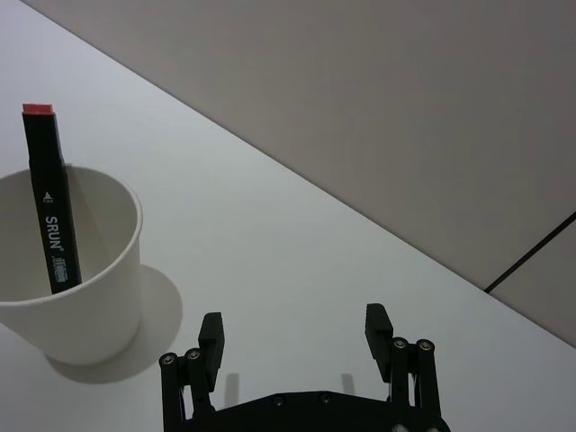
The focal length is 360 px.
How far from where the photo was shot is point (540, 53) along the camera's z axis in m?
0.21

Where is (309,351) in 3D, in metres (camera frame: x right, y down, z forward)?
(0.018, 0.108, 0.283)

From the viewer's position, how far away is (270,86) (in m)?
0.35

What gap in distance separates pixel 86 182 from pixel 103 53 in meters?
0.36

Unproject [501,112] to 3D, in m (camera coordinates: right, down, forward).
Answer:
(0.147, -0.071, 0.240)

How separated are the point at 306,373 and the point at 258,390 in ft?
0.13

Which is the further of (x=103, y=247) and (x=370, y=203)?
(x=370, y=203)

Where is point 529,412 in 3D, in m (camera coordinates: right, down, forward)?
(0.190, 0.154, 0.276)

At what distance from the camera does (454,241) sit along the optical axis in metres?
0.32

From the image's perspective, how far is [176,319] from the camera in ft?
0.93

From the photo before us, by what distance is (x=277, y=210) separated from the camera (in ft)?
1.17

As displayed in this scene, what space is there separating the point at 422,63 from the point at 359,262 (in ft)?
0.57

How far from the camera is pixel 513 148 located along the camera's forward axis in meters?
0.25

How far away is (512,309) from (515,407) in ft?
0.28

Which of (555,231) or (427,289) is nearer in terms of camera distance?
(555,231)

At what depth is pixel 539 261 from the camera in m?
0.28

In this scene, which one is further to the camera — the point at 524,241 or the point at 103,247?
the point at 524,241

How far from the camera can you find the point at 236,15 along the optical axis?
1.083ft

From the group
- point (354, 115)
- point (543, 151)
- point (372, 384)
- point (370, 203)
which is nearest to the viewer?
point (543, 151)

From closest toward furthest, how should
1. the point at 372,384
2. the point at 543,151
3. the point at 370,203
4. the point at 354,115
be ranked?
the point at 543,151 → the point at 372,384 → the point at 354,115 → the point at 370,203

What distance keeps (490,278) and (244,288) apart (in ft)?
0.73

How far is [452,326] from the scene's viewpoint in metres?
0.31

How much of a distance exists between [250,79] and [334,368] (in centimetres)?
28.5
